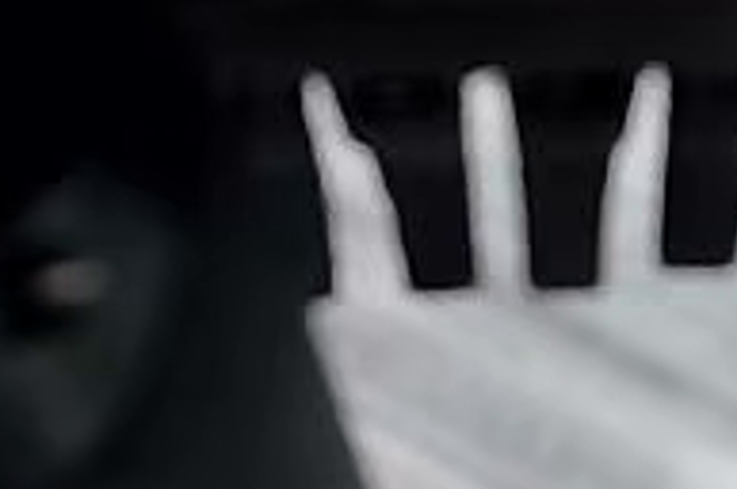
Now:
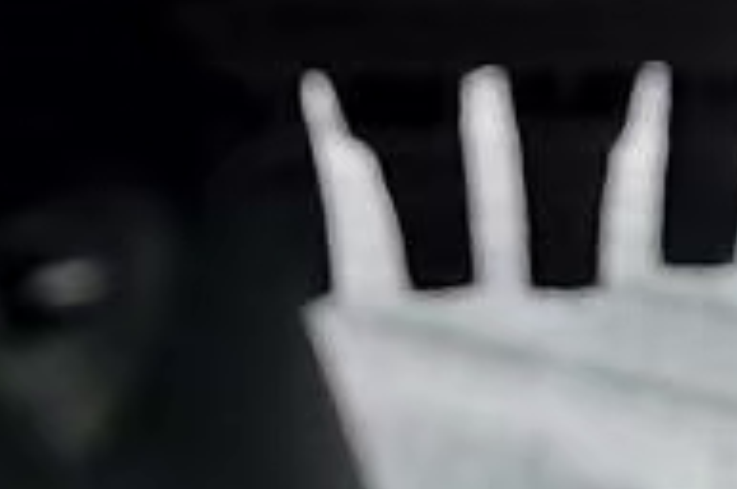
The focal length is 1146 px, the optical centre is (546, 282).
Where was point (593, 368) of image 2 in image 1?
out of view
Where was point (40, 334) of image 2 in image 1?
on the gripper
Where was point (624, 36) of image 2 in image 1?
on the gripper
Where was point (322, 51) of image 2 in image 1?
on the gripper
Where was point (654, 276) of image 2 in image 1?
out of view
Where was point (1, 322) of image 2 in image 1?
on the gripper
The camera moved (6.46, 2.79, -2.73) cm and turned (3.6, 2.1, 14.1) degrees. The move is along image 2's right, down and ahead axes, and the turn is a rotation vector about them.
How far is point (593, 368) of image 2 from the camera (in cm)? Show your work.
In image 1: out of view, so can't triangulate
Depth ≈ 56.7 cm
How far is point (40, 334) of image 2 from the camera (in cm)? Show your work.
In image 1: it moves with the camera, so can't triangulate
Depth ≈ 5.9 cm
